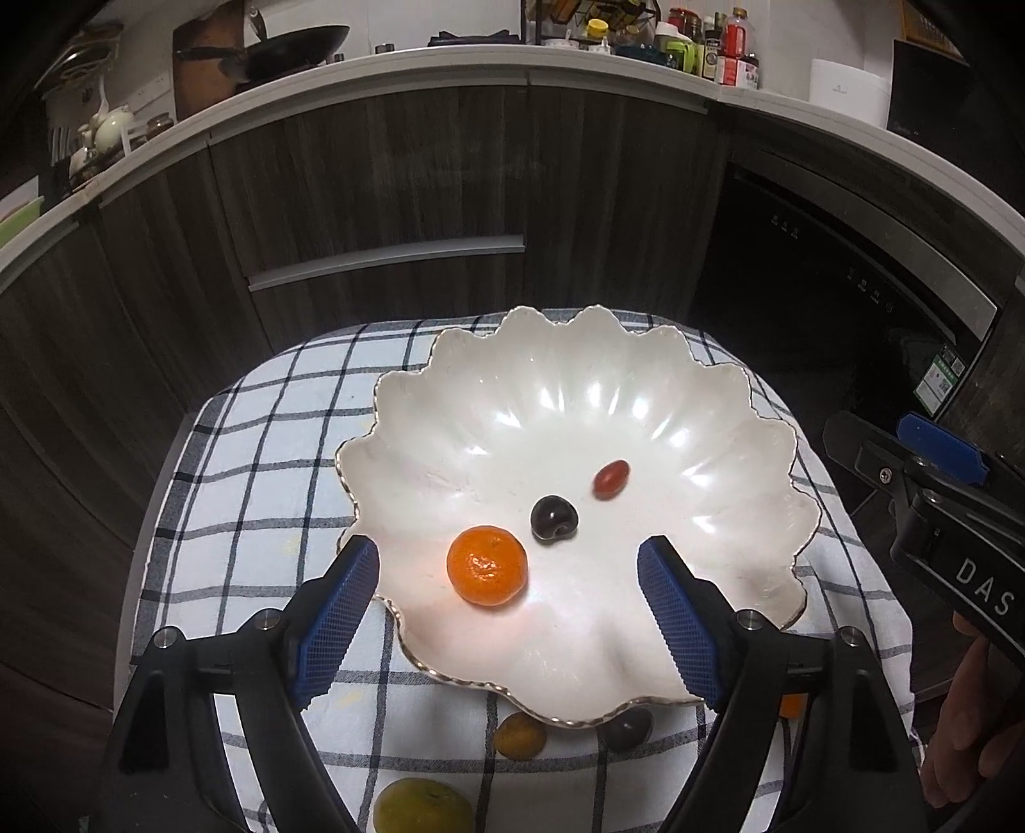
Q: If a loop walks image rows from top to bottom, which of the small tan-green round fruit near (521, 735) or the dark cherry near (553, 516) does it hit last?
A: the small tan-green round fruit
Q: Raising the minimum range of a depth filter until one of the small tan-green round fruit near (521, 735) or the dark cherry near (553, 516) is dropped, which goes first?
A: the small tan-green round fruit
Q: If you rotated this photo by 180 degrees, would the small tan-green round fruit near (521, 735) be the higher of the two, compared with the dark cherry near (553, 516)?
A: yes
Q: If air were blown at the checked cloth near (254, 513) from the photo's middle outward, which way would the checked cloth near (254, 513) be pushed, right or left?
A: left
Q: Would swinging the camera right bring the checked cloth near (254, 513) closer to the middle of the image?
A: no
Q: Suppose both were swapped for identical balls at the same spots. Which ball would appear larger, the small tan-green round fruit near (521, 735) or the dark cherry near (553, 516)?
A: the small tan-green round fruit
